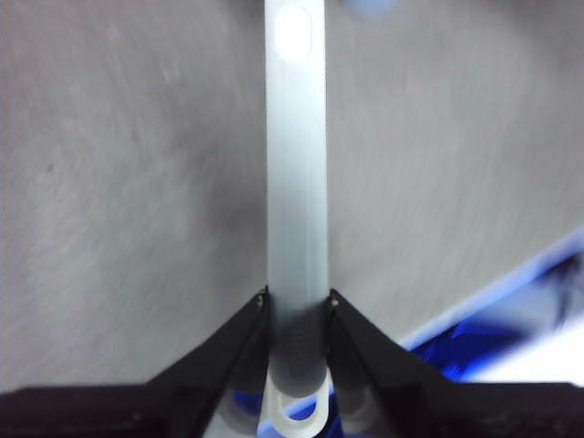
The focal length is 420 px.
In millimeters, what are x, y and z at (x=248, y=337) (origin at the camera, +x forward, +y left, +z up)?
(99, 10, -28)

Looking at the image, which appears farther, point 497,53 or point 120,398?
point 497,53

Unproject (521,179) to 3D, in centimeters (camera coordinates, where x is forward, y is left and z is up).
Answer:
(32.9, -18.1, 3.1)

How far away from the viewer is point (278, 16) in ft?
0.38

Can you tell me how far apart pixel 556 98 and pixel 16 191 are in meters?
0.45

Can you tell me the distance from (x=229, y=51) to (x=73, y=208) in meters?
0.19

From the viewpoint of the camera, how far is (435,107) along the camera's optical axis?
35.1cm

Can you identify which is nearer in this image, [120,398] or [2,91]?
[120,398]

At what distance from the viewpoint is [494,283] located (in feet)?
1.00

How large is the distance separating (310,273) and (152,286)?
0.753ft

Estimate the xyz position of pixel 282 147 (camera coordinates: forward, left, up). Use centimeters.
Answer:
(11.6, 0.3, 2.0)

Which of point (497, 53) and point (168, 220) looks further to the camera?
point (497, 53)

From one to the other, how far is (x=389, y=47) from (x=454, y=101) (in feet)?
0.25

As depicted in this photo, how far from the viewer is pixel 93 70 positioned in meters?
0.38

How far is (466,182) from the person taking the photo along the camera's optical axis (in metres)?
0.33

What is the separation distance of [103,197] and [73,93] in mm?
107

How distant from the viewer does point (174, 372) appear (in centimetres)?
8.4

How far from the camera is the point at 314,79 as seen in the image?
4.55 inches

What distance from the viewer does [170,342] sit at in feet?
0.99

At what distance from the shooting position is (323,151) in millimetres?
118

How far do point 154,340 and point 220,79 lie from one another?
0.732 ft

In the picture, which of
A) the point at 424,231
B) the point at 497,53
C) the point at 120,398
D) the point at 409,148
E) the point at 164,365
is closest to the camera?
the point at 120,398

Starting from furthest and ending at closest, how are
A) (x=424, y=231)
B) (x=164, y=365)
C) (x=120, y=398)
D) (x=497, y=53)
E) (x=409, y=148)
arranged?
1. (x=497, y=53)
2. (x=409, y=148)
3. (x=424, y=231)
4. (x=164, y=365)
5. (x=120, y=398)
